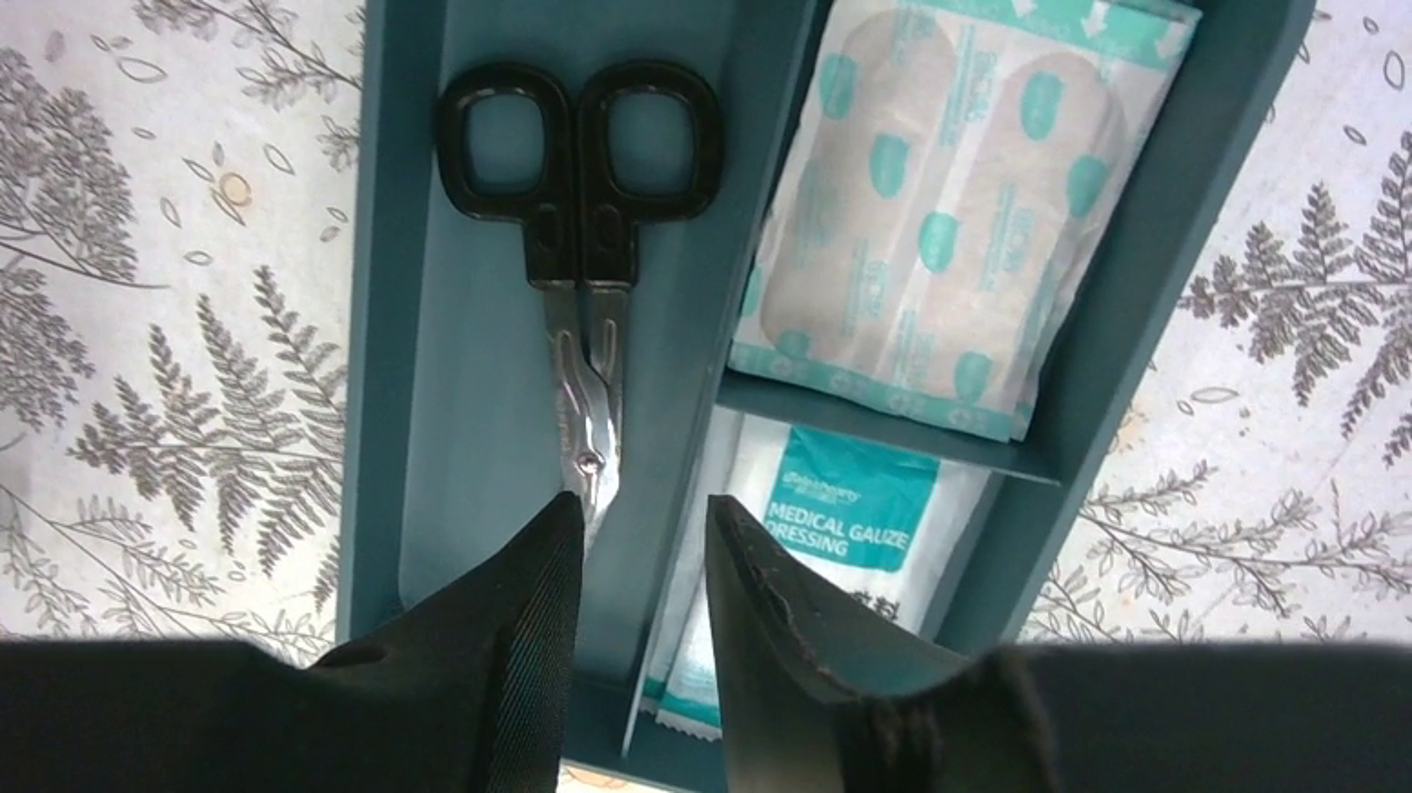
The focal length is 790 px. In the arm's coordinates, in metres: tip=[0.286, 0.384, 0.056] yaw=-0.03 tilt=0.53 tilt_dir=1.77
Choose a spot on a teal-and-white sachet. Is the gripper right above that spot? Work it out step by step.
Teal-and-white sachet: at (996, 70)
Spot straight below the gripper: (672, 421)
Offset right in the picture ≈ 0.064 m
Offset up in the picture ≈ 0.078 m
Picture right, in the arm's axes = (cos(yaw), sin(yaw)) = (cos(-0.03), sin(-0.03)) = (1.000, -0.030)
Picture up, in the arm's axes = (-sin(yaw), cos(yaw)) = (0.030, 1.000)
Move = offset right × picture right + offset up × picture up = 0.064 × (1.000, -0.030) + 0.078 × (0.030, 1.000) = (0.066, 0.076) m
New position = tip + move = (0.286, 0.384) + (0.066, 0.076) = (0.352, 0.460) m
Length of the move = √(0.066² + 0.076²) = 0.101 m
Lined up (within 0.02 m)? 0.101 ≥ 0.02, so no
